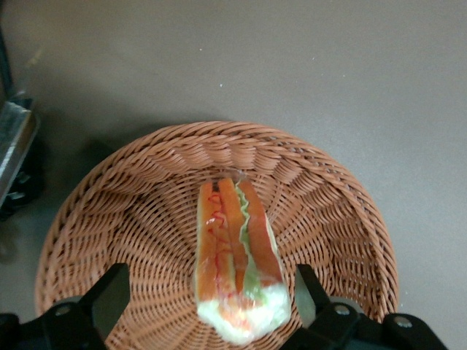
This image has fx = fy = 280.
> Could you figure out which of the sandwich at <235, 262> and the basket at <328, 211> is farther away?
The basket
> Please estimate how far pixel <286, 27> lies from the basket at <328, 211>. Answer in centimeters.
17.2cm
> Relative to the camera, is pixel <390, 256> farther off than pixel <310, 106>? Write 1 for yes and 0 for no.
0
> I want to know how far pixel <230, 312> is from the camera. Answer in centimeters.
14.8cm
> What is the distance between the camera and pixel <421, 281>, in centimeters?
29.7cm
